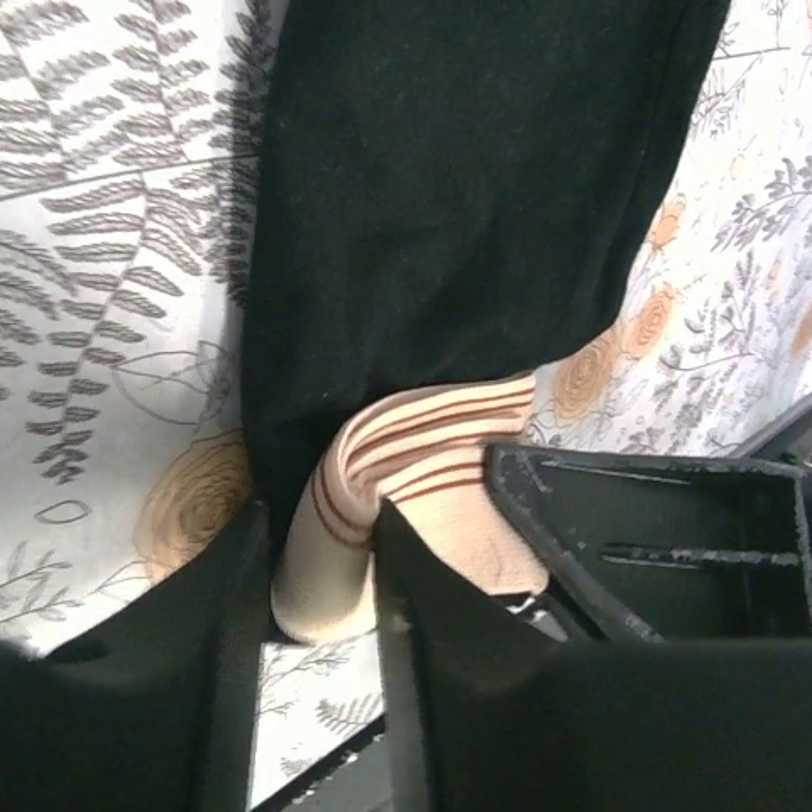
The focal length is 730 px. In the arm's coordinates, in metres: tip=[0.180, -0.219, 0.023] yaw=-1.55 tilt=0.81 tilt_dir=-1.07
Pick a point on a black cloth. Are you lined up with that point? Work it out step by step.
Black cloth: pixel (476, 122)
Going straight down, the gripper lands at: (312, 498)
Gap right in the picture ≈ 0.050 m
Gap up in the picture ≈ 0.068 m
Picture right, in the arm's axes = (cos(yaw), sin(yaw)) = (cos(-1.55), sin(-1.55)) = (0.021, -1.000)
Picture up, in the arm's axes = (-sin(yaw), cos(yaw)) = (1.000, 0.021)
Move = gap right × picture right + gap up × picture up = 0.050 × (0.021, -1.000) + 0.068 × (1.000, 0.021) = (0.069, -0.049) m
Target = tip + move = (0.180, -0.219) + (0.069, -0.049) = (0.249, -0.268) m
Distance to move = √(0.069² + (-0.049)²) = 0.085 m
Lined up (within 0.02 m)? 0.085 ≥ 0.02, so no
